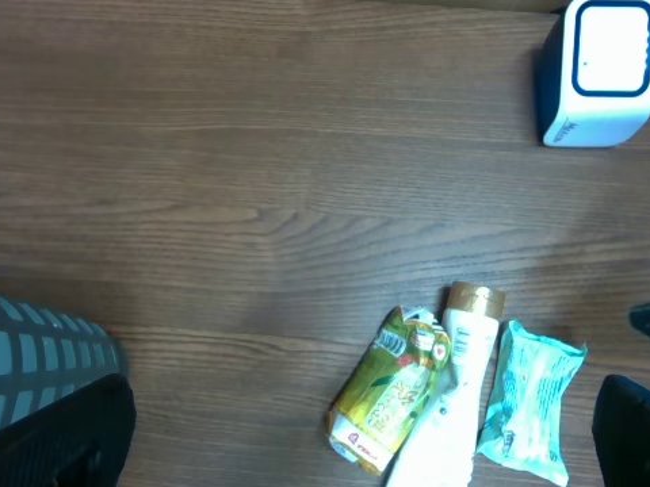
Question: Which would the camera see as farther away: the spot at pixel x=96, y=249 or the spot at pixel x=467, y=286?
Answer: the spot at pixel x=96, y=249

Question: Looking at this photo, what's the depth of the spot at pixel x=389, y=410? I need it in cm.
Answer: 35.6 centimetres

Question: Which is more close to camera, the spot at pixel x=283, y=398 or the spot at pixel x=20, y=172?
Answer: the spot at pixel x=283, y=398

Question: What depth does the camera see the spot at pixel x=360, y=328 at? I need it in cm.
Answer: 41.5 centimetres

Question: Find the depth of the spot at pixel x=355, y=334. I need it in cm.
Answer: 41.5 centimetres

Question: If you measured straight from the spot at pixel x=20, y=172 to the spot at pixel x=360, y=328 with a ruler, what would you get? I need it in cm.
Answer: 38.1 centimetres

